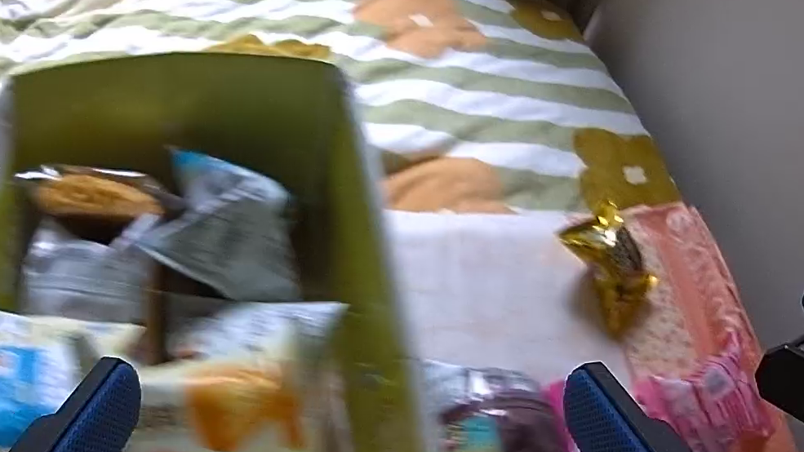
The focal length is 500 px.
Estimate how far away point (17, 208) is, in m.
0.303
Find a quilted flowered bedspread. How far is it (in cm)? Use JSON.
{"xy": [487, 103], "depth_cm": 88.8}
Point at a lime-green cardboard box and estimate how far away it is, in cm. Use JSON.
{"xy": [279, 117], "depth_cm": 36.8}
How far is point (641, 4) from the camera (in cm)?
111.8
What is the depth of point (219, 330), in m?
0.280
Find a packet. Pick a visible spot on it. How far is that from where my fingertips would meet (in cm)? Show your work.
Where the fingertips would meet: at (353, 353), depth ≈ 13.1 cm
Packet: at (229, 239), depth ≈ 29.5 cm
Ahead = object depth - fingertip depth = 29.5 - 13.1 = 16.4 cm
Right of the fingertips ≈ -7.4 cm
Down from the fingertips ≈ -2.4 cm
Distance = sqrt(ahead^2 + right^2 + down^2) = sqrt(16.4^2 + (-7.4)^2 + (-2.4)^2) = 18.2 cm
